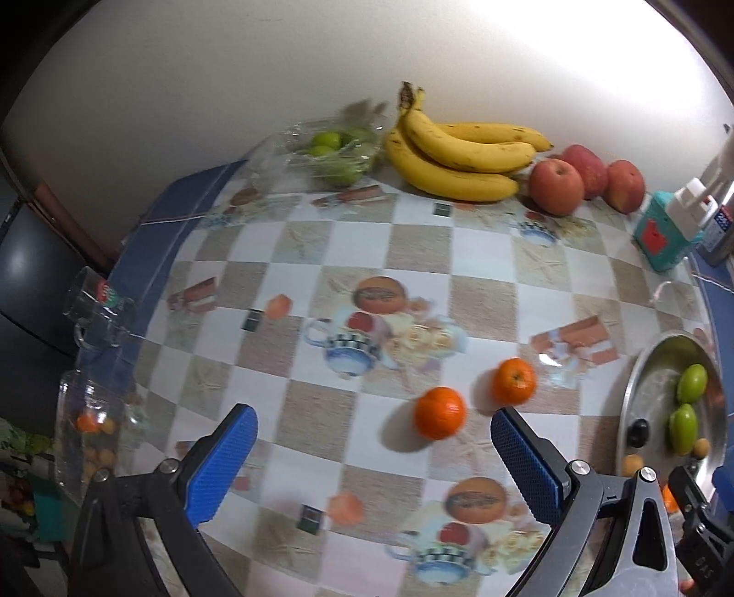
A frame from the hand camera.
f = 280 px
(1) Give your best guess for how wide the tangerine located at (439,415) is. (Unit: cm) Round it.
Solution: approximately 4 centimeters
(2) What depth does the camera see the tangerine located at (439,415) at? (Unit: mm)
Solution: approximately 180 millimeters
